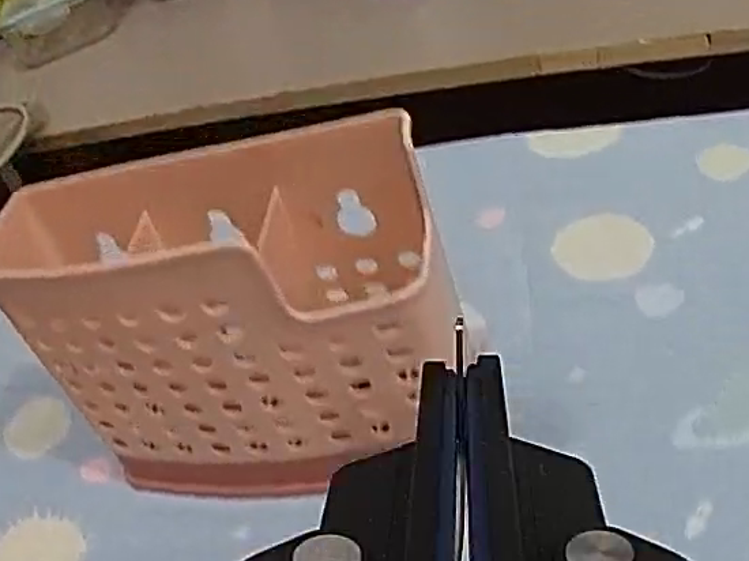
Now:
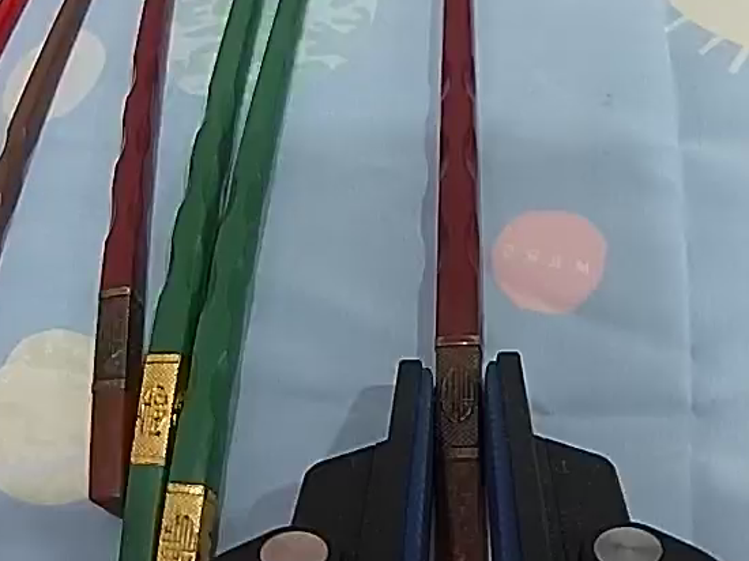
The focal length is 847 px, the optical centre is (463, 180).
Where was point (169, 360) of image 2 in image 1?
out of view
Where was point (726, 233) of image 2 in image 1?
out of view
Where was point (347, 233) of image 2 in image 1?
out of view
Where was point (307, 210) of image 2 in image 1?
out of view
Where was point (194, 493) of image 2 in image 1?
out of view
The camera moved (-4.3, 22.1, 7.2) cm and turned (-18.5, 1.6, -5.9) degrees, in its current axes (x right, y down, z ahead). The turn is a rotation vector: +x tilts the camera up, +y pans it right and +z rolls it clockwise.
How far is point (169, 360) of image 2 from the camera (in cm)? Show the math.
Match in image 1: out of view, so can't triangulate
Depth ~ 13.4 cm
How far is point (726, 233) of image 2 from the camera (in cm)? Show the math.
Match in image 1: out of view, so can't triangulate
Depth ~ 13.8 cm
